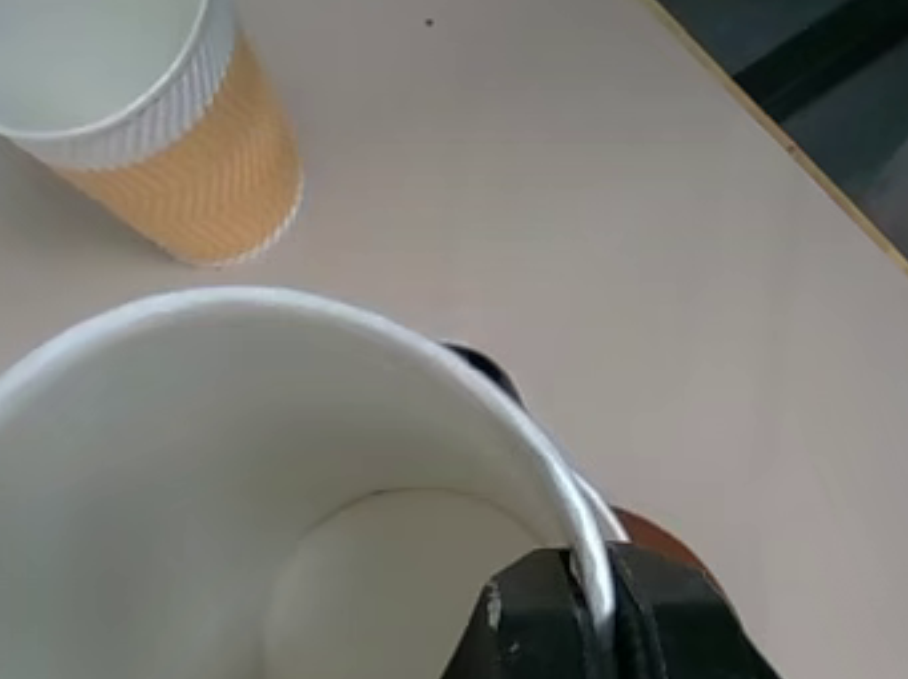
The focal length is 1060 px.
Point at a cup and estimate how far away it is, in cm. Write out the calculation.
Location: (139, 131)
Edge pixels: (16, 144), (243, 39)
Size in pixels = √((243 - 16)² + (144 - 39)²) = 250 px
True size ≈ 6.3 cm
Distance from the camera = focal length · true size / size in pixels = 1060 · 6.3 / 250 = 26.7 cm
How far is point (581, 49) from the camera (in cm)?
32.3
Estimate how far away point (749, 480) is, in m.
0.283
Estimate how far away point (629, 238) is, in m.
0.306
